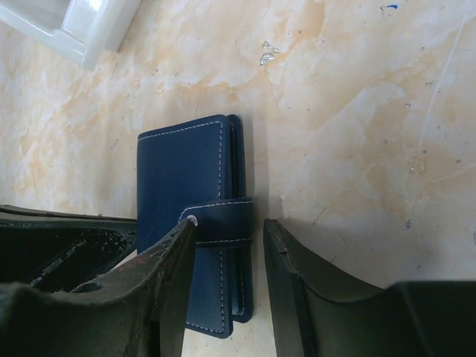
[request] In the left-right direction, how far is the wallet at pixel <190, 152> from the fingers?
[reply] From here, 0.021 meters left.
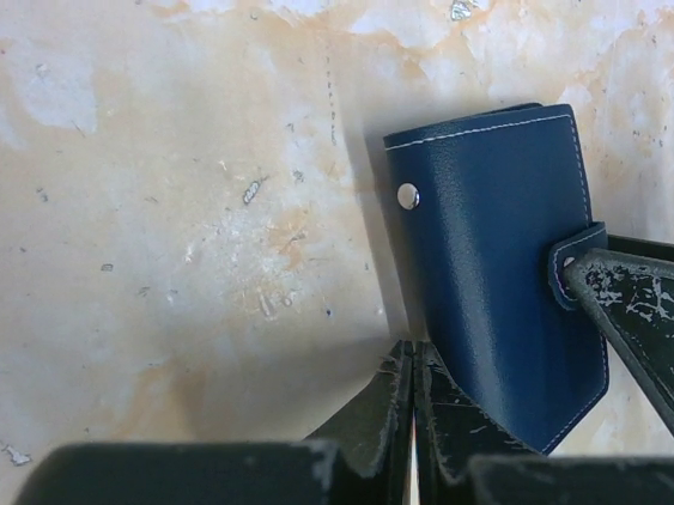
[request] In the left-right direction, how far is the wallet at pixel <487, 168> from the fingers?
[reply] From here, 0.021 meters right.
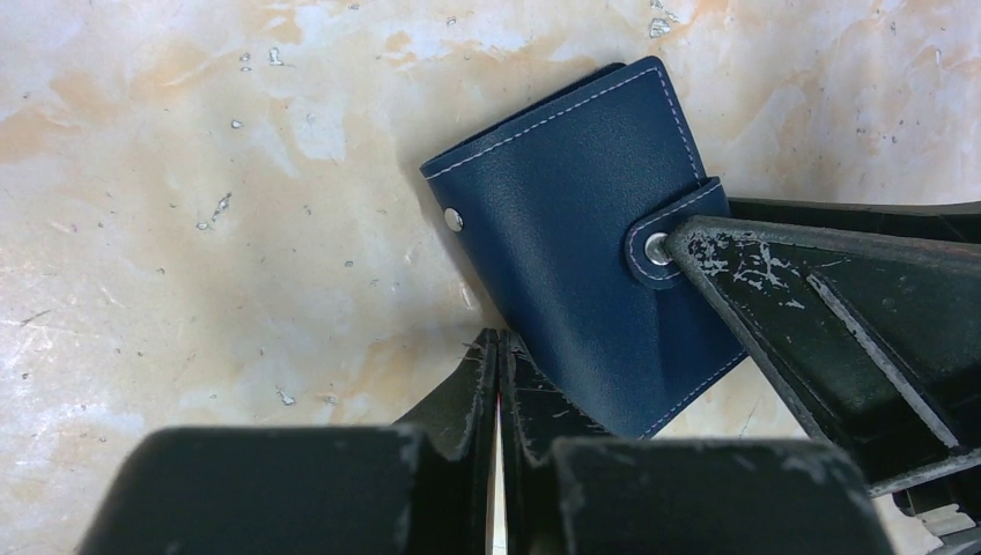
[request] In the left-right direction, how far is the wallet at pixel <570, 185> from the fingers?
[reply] From here, 0.020 meters right.
